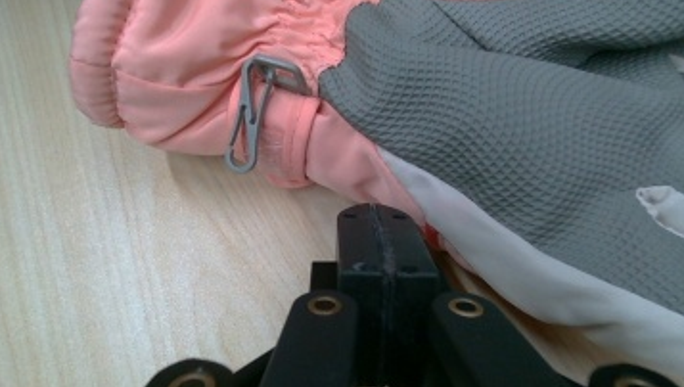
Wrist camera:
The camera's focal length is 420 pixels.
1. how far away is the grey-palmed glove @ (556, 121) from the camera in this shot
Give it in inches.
3.3
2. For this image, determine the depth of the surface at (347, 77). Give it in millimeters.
90
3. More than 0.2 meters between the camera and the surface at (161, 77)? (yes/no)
no
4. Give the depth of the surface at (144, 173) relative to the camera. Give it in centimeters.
13.6
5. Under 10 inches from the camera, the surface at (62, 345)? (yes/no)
yes
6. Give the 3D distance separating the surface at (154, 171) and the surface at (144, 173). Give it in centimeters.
0.3
